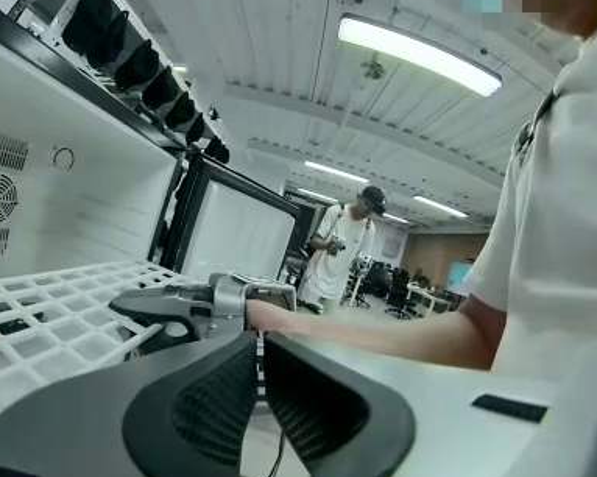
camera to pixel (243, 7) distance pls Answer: It's about 1430 mm away.
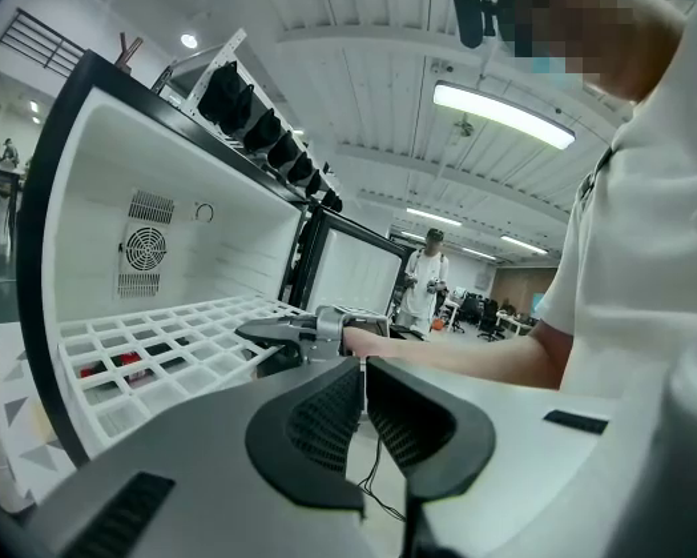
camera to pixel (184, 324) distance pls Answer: It's about 215 mm away.
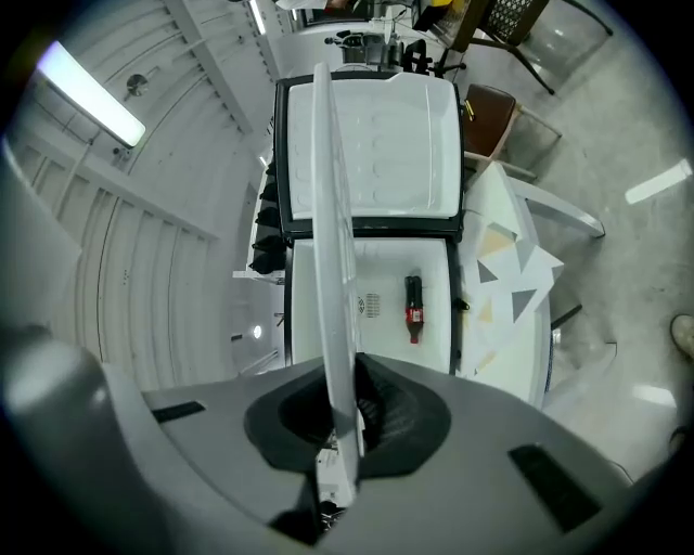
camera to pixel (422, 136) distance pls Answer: It's about 271 mm away.
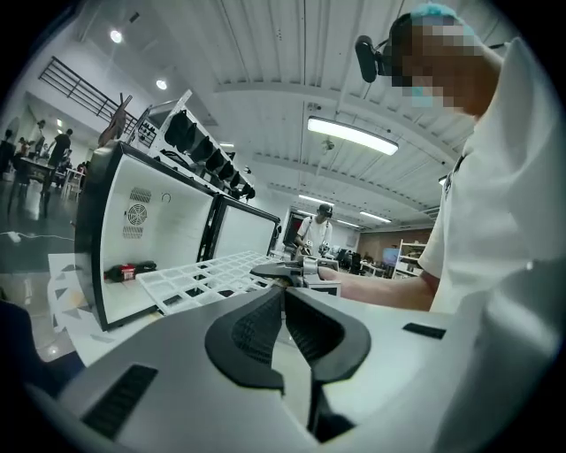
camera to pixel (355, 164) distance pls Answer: It's about 2432 mm away.
